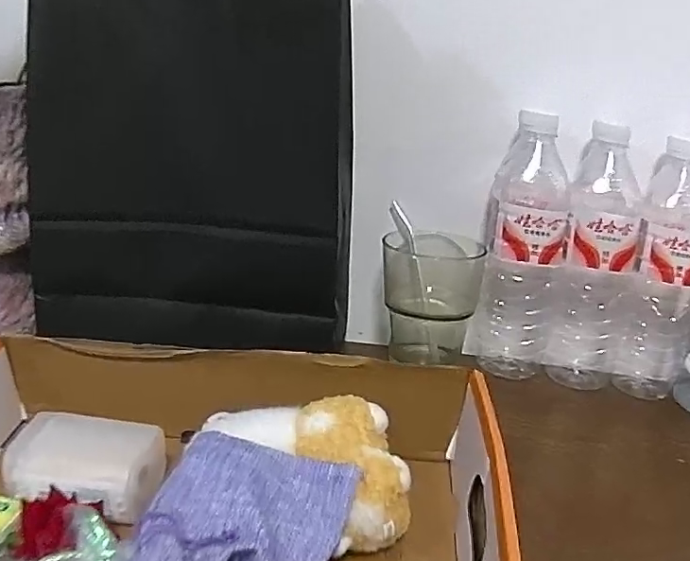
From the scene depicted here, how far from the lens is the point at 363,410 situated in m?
0.403

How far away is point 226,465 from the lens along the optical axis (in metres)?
0.353

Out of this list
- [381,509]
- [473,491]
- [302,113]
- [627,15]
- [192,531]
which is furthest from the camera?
[627,15]

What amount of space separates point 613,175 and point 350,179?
0.217 metres

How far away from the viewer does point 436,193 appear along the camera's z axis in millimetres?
618

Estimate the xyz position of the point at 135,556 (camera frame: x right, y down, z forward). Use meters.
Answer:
(-0.087, 0.114, 0.269)

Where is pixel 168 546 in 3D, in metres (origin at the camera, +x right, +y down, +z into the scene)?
(-0.075, 0.113, 0.278)

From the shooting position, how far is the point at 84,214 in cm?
53.4

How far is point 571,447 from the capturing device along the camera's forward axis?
50.0cm

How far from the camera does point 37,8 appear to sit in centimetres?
49.1

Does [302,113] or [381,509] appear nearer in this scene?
[381,509]

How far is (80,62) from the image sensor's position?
1.645ft

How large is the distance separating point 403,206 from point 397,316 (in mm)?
102

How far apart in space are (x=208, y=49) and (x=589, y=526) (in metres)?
0.416

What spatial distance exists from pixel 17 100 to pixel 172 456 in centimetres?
34.2

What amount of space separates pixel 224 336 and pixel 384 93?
0.248 meters

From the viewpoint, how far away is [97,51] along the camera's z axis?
499 mm

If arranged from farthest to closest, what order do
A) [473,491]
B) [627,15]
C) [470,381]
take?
[627,15], [470,381], [473,491]

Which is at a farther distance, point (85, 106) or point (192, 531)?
point (85, 106)

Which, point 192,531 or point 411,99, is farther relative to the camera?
point 411,99

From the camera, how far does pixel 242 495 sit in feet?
1.097

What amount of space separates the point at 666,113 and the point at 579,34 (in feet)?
0.329

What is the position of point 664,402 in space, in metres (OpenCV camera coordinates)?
(0.291, 0.096, 0.584)
